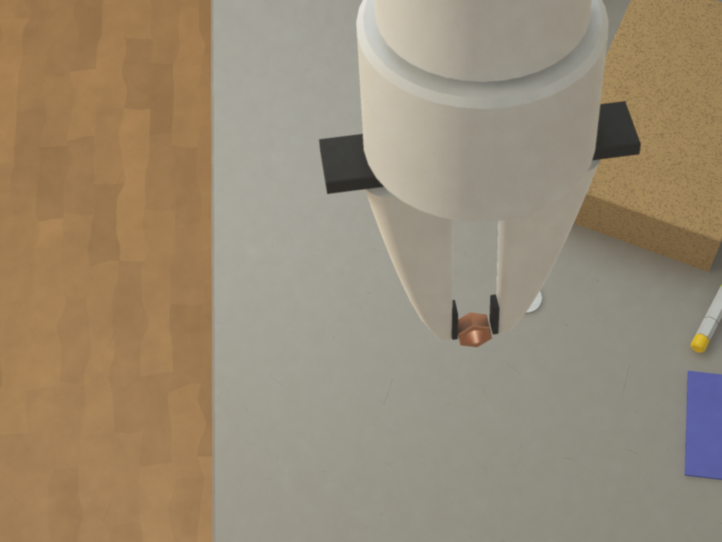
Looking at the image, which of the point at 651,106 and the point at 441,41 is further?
the point at 651,106

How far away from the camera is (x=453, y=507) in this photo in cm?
87.3

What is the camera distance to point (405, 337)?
3.037ft

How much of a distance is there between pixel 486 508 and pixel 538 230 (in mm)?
396

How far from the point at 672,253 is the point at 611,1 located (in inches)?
8.40

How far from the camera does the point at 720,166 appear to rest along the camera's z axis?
932mm

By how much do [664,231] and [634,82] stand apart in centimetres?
10.8

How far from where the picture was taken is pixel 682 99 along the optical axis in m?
0.957

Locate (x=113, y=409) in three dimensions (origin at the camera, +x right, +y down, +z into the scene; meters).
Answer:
(-0.290, 0.163, 1.697)

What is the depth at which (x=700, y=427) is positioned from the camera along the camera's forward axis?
0.892 m

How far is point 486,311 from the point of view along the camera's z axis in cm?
93.3

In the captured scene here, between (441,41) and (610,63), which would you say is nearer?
(441,41)

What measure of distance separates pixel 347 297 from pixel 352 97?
157 millimetres

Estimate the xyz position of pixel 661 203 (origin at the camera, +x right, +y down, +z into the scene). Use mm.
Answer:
(191, -43, 920)

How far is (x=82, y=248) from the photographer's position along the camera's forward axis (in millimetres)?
1799

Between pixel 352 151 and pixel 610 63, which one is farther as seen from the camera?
pixel 610 63

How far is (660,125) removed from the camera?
948 mm
